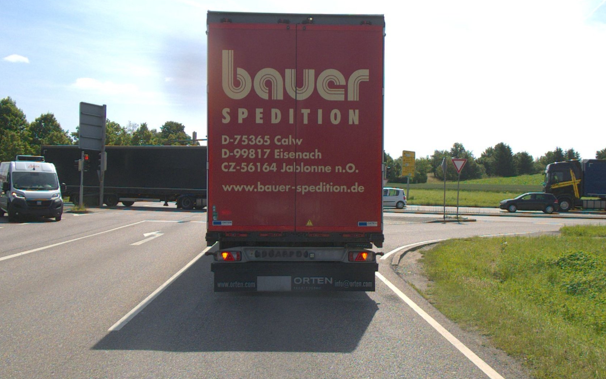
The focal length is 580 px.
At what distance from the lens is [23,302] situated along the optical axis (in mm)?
7830

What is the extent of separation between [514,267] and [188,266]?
770 cm

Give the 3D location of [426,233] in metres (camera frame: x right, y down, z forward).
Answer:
(4.74, 1.60, 22.53)

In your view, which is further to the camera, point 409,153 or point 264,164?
point 409,153

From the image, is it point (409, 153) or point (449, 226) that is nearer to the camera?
point (449, 226)

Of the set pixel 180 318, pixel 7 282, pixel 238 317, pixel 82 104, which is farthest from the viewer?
pixel 82 104

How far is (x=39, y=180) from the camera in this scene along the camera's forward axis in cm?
2585

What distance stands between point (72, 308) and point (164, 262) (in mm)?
4768

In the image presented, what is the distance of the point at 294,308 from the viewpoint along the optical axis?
7729mm

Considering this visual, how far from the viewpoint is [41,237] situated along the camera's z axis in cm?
1743

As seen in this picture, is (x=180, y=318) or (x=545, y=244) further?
(x=545, y=244)

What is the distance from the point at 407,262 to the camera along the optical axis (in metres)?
13.1

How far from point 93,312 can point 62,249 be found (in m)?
7.53

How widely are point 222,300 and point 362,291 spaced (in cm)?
211

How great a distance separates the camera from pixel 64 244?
15.4 m

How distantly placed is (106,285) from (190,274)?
168 centimetres

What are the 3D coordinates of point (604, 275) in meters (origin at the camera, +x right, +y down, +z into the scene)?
(5.82, 1.58, 11.33)

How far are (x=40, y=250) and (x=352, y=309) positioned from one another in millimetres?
9270

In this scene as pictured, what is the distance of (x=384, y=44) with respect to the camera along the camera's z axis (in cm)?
844

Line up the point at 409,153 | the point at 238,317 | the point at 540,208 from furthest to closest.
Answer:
1. the point at 409,153
2. the point at 540,208
3. the point at 238,317

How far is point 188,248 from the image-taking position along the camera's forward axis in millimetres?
14834

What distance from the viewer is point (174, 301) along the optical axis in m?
8.05

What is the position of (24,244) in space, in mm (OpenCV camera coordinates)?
(-7331, 1382, 15327)
